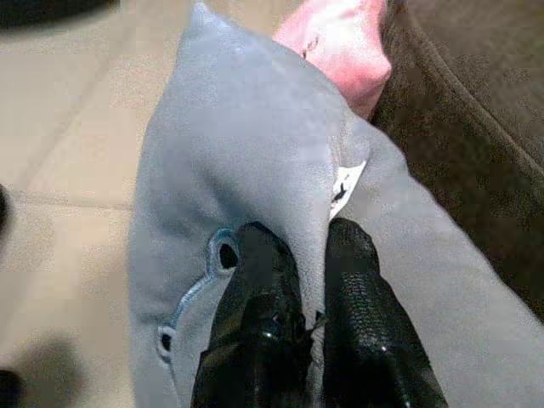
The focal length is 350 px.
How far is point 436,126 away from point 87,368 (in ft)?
1.605

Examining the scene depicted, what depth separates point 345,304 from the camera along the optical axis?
0.203 ft

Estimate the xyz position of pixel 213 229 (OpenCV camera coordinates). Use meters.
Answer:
(-0.020, 0.009, 0.115)

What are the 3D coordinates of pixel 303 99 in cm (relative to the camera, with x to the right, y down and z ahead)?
(1.0, -3.3, 11.2)

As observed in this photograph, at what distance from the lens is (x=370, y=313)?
2.37 inches

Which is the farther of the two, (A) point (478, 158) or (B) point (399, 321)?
(A) point (478, 158)

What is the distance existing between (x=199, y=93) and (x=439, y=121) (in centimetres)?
16.4

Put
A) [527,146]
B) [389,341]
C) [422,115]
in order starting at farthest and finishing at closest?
[422,115] → [527,146] → [389,341]

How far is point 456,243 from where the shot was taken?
0.121 m

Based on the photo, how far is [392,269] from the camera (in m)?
0.115

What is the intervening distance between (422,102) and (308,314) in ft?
0.715

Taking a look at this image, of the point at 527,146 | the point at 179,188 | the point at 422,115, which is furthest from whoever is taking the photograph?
the point at 422,115

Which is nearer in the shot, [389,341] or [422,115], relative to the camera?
[389,341]

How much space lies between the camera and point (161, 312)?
0.133 metres

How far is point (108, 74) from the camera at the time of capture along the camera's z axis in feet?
2.707

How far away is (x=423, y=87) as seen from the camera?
0.236 m

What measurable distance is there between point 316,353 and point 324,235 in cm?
2.3

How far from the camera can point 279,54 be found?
14.3 cm

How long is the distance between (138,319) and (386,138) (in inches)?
5.00

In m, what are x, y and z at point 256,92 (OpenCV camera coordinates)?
(-0.006, -0.038, 0.119)

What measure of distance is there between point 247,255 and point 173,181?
2.58 inches

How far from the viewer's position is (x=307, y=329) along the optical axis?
0.064 m

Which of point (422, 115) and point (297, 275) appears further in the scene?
point (422, 115)
